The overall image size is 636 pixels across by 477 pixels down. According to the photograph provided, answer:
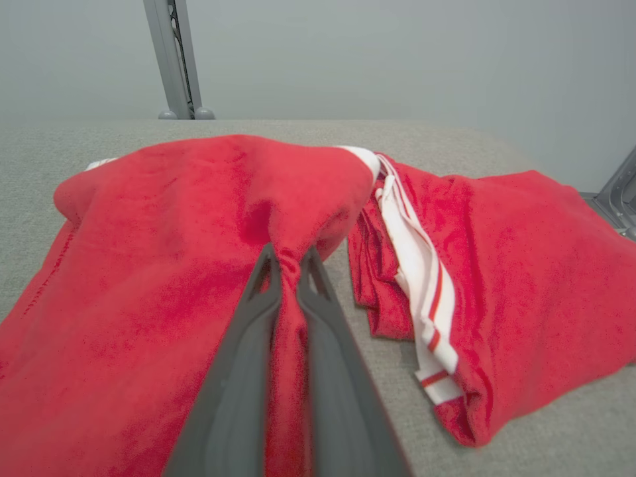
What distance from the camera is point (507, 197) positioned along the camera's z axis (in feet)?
0.760

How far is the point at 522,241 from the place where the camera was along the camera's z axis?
0.203 metres

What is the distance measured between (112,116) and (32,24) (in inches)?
7.20

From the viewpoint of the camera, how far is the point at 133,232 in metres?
0.125

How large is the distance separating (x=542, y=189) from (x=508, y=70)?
516 mm

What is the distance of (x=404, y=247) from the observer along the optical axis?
0.636 feet

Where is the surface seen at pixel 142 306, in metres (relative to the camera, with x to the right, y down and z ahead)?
(-0.060, 0.023, 0.106)

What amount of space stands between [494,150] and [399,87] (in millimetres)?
347

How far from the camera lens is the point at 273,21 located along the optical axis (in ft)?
1.776

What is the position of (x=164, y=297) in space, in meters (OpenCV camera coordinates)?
(-0.052, 0.020, 0.106)

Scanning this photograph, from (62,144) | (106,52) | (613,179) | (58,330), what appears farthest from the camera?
(613,179)

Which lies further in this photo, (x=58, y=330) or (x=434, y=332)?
(x=434, y=332)

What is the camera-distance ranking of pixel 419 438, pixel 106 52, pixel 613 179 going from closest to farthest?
pixel 419 438, pixel 106 52, pixel 613 179

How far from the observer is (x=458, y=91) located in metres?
0.650

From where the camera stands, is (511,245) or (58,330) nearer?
(58,330)

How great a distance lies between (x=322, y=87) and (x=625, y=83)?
0.605m

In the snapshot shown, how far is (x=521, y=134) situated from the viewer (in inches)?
28.51

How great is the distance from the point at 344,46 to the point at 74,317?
0.613 metres

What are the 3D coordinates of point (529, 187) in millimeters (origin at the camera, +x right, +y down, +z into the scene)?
(154, -38, 246)

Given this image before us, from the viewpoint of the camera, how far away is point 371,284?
18.9cm

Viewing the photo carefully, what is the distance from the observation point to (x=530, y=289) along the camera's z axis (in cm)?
18.1

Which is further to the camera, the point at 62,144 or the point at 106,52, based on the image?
the point at 106,52

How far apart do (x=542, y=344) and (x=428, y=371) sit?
60mm
